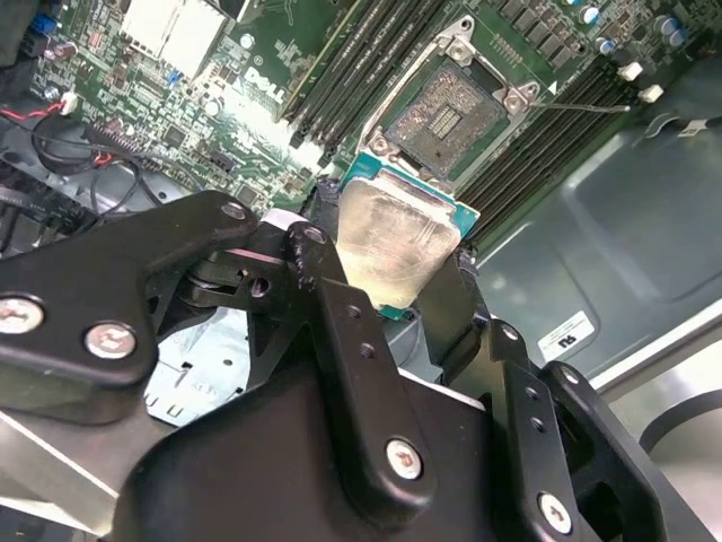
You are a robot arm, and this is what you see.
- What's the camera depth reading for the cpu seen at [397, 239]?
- 146 mm
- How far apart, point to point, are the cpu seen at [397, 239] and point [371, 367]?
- 76 mm
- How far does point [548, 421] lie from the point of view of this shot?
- 87 mm
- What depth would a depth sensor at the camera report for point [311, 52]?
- 258 mm
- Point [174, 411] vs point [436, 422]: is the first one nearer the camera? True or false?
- false
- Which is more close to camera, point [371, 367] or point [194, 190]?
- point [371, 367]
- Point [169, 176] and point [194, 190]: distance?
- 18 mm
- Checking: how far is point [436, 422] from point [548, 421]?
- 24 mm
